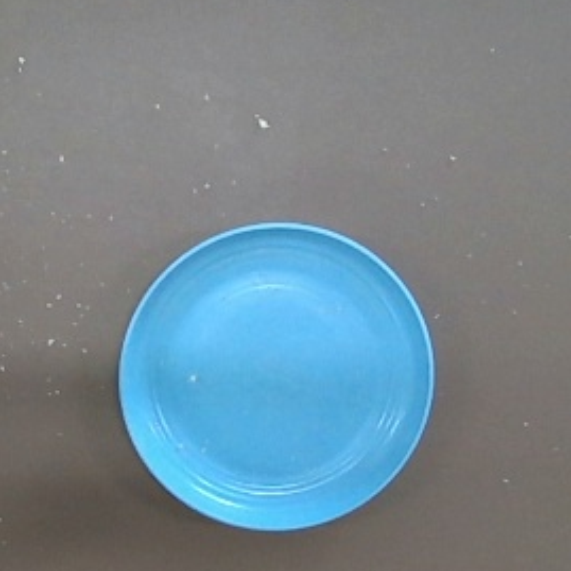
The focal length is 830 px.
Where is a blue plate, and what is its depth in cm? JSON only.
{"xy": [279, 374], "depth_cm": 53.5}
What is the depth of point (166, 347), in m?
0.530
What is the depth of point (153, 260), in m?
0.530
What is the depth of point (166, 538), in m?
0.563
